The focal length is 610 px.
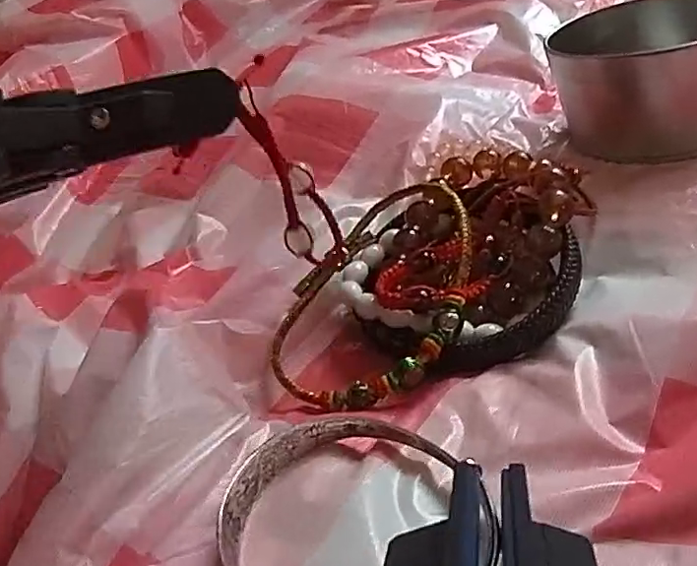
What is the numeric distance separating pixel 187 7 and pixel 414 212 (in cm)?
46.8

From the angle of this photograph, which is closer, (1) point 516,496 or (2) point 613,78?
(1) point 516,496

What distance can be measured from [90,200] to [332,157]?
212 millimetres

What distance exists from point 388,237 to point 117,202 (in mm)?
235

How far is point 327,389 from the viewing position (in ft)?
0.616

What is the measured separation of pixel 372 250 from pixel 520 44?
20.7cm

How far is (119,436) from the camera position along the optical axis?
16.6cm

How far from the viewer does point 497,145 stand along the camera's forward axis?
0.272 metres

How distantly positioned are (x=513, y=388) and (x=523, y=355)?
0.044ft

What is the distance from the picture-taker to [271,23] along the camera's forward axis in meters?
0.608

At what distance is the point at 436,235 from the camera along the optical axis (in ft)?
0.666

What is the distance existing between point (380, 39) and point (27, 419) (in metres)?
0.328

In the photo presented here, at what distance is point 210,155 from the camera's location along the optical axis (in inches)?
13.92

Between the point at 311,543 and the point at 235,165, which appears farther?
the point at 235,165

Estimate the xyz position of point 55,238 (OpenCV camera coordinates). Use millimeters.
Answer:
(-197, -32, 371)

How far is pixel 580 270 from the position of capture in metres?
0.181

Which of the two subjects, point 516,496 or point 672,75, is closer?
point 516,496

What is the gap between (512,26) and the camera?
35.2 cm

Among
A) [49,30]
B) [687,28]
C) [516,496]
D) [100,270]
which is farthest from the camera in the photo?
[49,30]

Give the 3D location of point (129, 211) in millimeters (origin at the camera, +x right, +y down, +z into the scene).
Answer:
(-133, -44, 349)

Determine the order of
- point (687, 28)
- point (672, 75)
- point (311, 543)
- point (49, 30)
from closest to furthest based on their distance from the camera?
point (311, 543) → point (672, 75) → point (687, 28) → point (49, 30)

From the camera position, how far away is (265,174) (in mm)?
283

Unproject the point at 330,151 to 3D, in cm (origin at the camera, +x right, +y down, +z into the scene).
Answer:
(-1.0, -6.2, 28.3)
